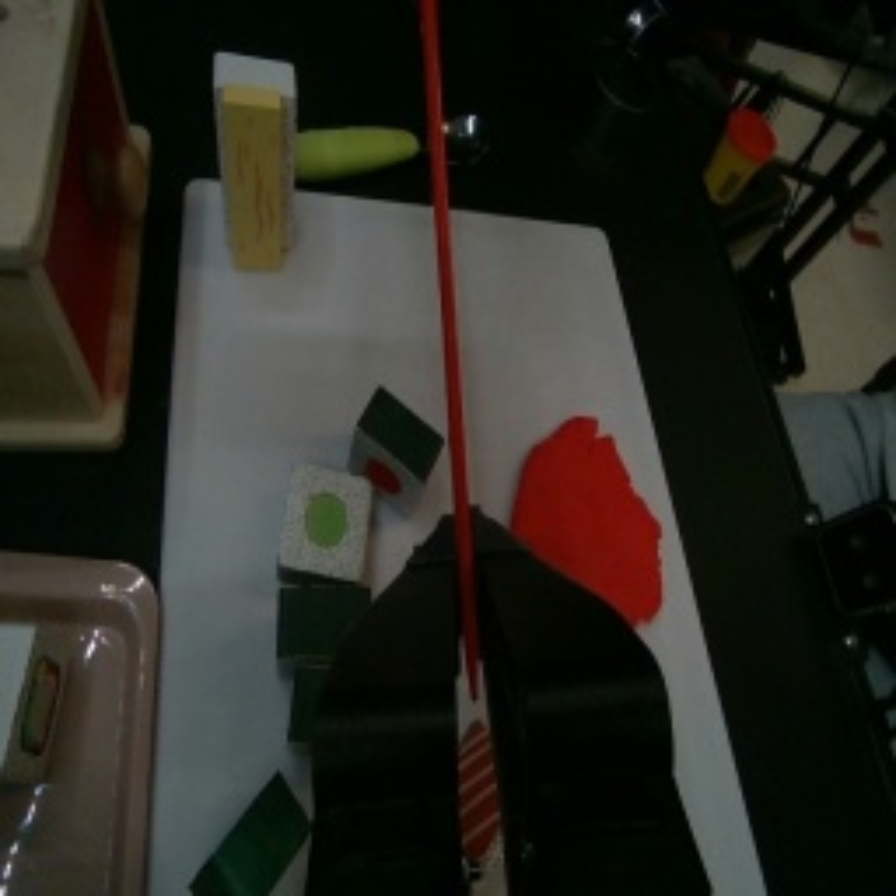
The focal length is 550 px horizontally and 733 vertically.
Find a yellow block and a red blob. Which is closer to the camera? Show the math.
Yellow block: pixel (250, 127), depth ≈ 24.6 cm
Red blob: pixel (579, 512), depth ≈ 29.8 cm
Compare the depths: 24.6 < 29.8
Closer to the camera: yellow block
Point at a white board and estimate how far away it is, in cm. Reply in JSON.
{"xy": [278, 372], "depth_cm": 28.6}
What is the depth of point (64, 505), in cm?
24.0
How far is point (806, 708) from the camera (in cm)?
30.8
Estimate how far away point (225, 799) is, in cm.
21.9
